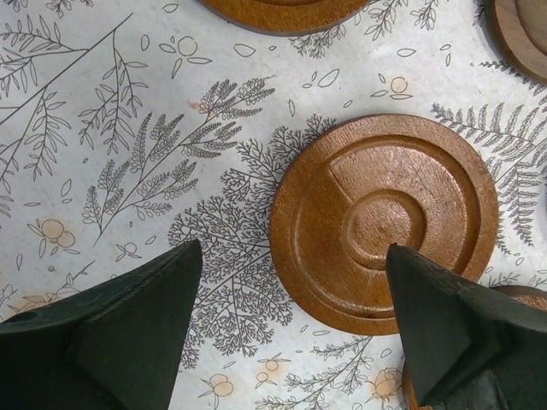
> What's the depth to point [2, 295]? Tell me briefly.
Roughly 19.0 centimeters from the viewpoint.
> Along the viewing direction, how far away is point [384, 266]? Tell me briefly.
Approximately 17.9 centimeters.
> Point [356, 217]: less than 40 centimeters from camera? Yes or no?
yes
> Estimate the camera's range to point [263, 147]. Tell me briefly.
Roughly 17.1 centimeters from the viewpoint.
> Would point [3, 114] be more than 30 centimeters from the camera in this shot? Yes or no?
no
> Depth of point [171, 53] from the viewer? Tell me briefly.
Estimated at 16.1 centimeters.
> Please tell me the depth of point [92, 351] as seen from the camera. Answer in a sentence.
Point [92, 351] sits about 7.0 centimeters away.
